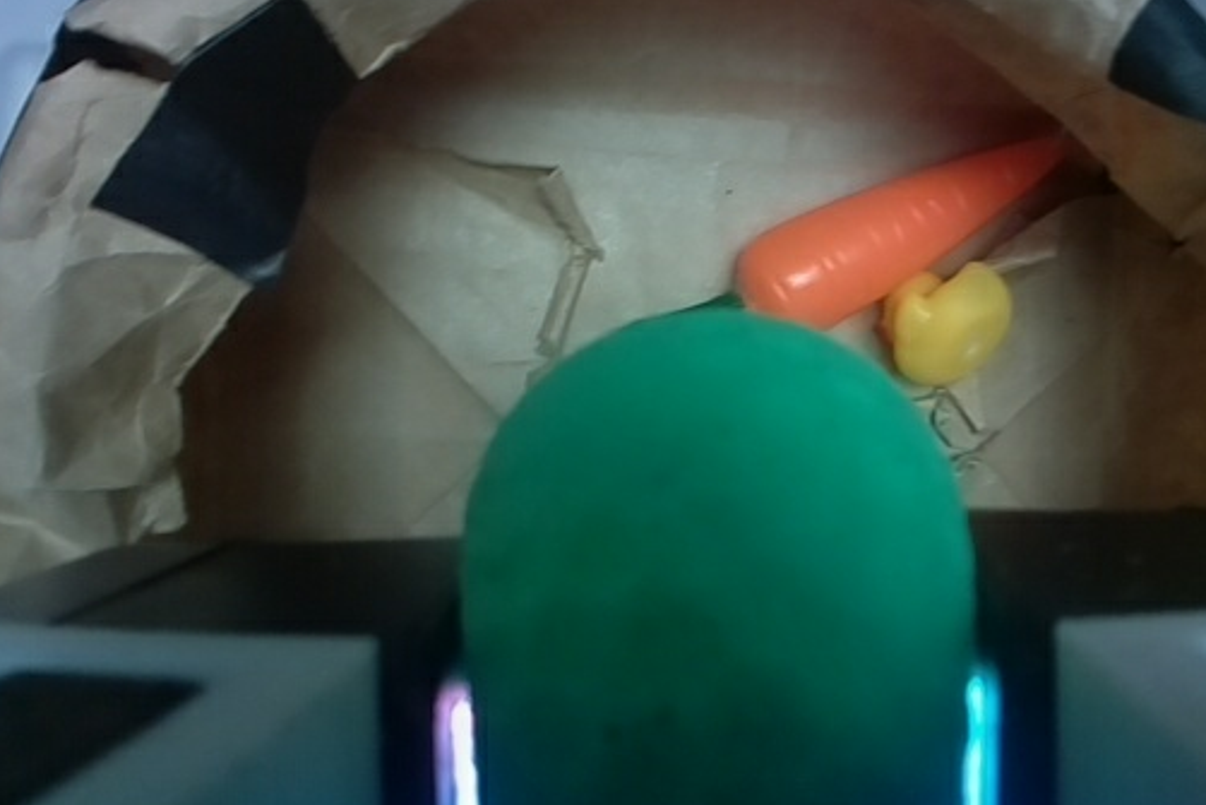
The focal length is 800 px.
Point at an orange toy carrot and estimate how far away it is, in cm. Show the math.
Position in the image: (827, 263)
Opposite edges: (884, 184), (922, 268)
Size in pixels = √((922 - 884)² + (268 - 184)²) = 92 px
True size ≈ 2.3 cm
Distance from the camera = focal length × true size / size in pixels = 800 × 2.3 / 92 = 20.0 cm
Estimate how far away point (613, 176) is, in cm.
20.0
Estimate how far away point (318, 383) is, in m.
0.19
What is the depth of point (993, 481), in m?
0.22
